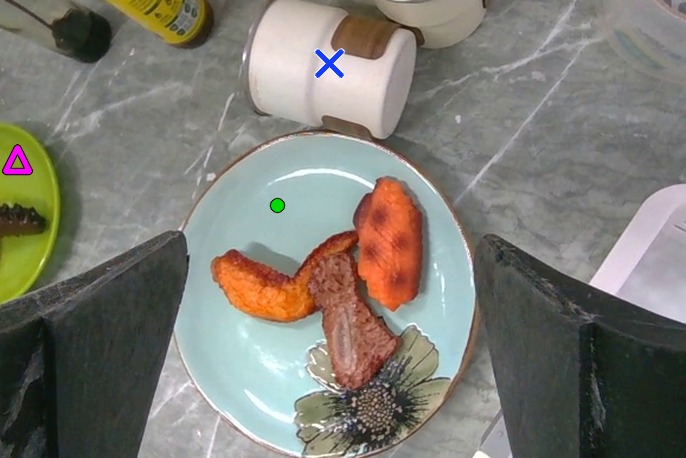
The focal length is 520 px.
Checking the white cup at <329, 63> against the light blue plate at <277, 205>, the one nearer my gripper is the white cup.
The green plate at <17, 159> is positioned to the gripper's left.
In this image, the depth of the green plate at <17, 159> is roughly 0.419 meters.
